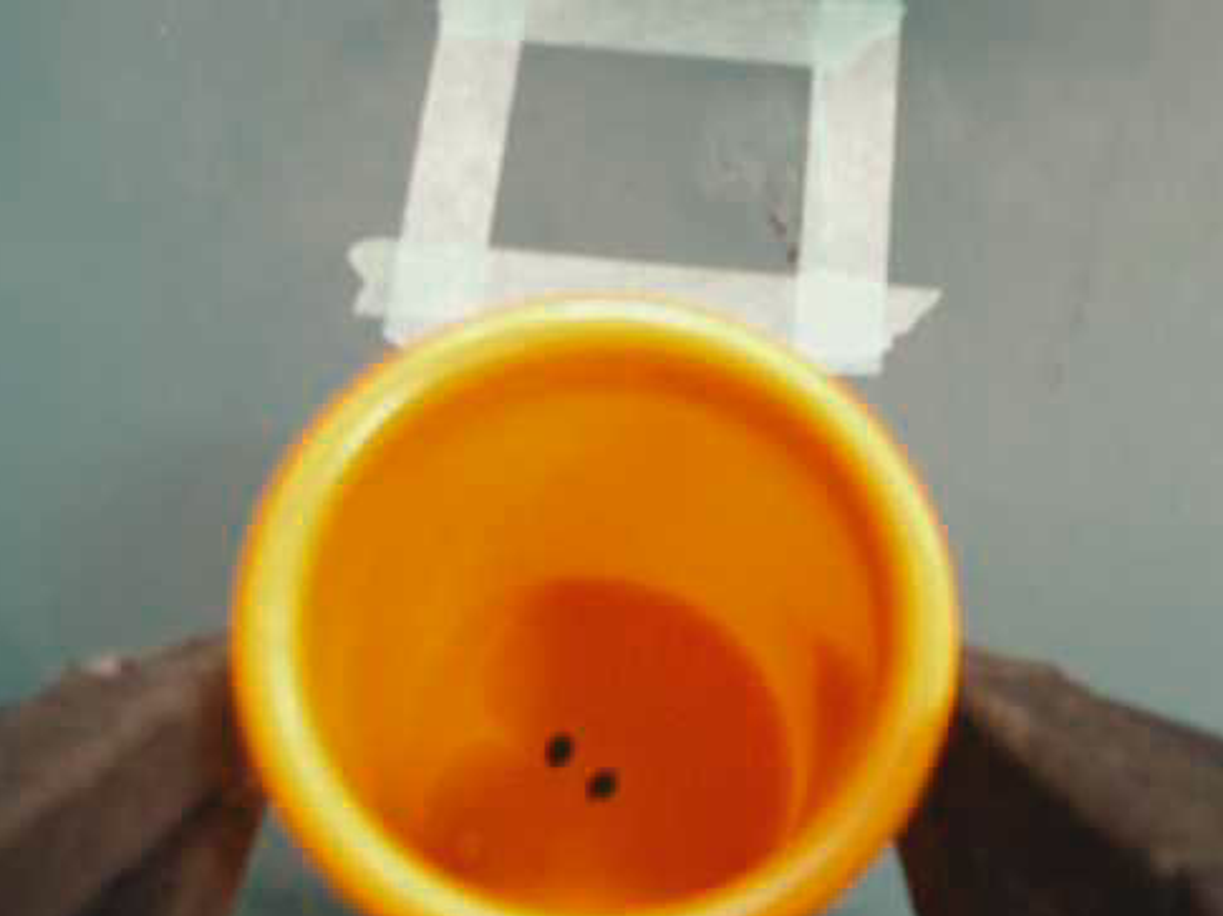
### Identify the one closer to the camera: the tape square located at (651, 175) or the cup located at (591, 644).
Looks like the cup.

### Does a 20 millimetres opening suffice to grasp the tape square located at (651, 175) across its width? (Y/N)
N

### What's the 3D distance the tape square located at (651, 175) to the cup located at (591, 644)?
My estimate is 0.076 metres.

